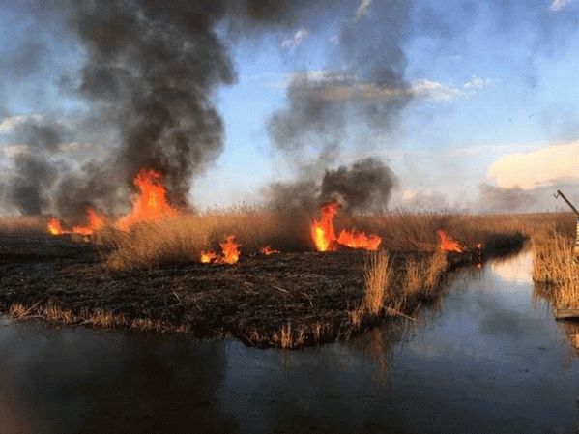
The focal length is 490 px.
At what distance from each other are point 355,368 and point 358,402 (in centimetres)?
145

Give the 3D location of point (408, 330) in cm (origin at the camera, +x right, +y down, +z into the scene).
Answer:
(268, 255, 1114)

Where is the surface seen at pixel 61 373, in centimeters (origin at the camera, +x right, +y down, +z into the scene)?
(-390, 268, 845)

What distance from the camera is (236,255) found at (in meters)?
21.2

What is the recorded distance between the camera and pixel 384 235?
3099 centimetres

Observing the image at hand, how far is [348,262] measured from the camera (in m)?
19.8

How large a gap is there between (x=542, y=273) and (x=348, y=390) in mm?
14229

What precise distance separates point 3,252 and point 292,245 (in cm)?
1433

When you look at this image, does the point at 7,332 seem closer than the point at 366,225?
Yes

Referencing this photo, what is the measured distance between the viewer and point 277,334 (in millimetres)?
10000

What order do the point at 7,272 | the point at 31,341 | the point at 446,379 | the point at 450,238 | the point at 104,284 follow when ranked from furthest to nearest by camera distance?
the point at 450,238 > the point at 7,272 > the point at 104,284 > the point at 31,341 > the point at 446,379

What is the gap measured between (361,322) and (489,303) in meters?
5.97

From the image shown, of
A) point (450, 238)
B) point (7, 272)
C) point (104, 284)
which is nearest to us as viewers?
point (104, 284)

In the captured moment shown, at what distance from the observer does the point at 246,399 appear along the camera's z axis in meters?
7.23

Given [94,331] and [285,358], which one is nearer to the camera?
[285,358]

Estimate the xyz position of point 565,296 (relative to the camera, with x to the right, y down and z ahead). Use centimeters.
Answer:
(712, 204, 1271)

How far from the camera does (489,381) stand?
26.5 feet

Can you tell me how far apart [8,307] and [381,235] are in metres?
22.3

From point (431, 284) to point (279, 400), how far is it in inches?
395

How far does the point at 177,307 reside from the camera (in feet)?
40.4

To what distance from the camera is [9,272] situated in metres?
18.4

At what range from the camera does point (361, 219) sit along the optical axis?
3400 cm

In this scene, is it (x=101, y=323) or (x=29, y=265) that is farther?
(x=29, y=265)
